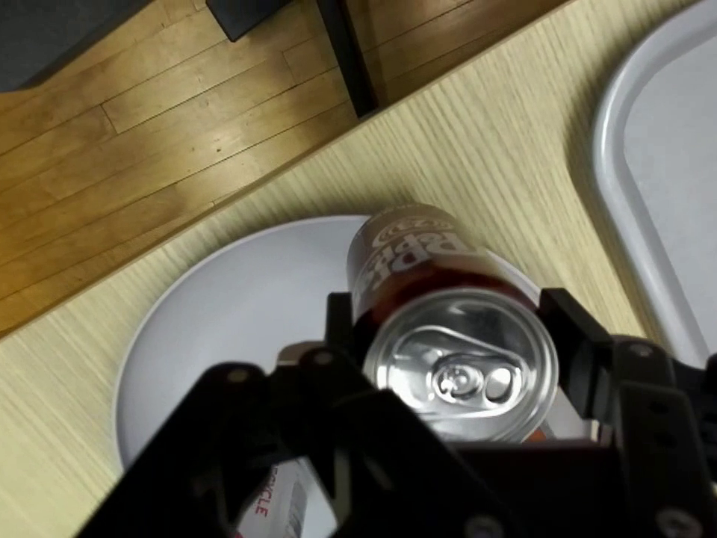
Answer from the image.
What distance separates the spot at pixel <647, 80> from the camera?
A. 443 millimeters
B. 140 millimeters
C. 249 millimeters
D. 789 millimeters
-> C. 249 millimeters
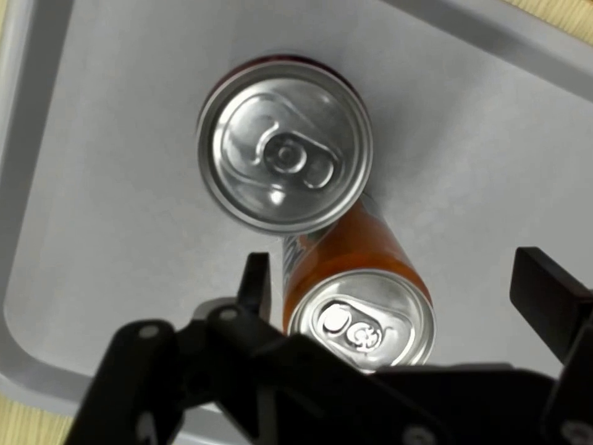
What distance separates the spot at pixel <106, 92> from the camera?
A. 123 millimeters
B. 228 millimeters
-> B. 228 millimeters
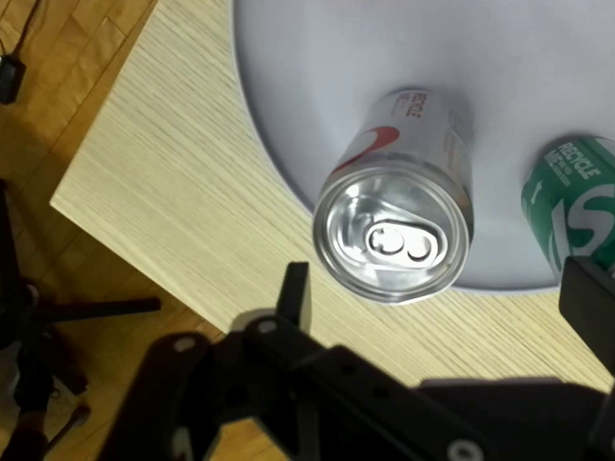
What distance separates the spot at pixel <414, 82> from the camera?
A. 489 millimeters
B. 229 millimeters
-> B. 229 millimeters
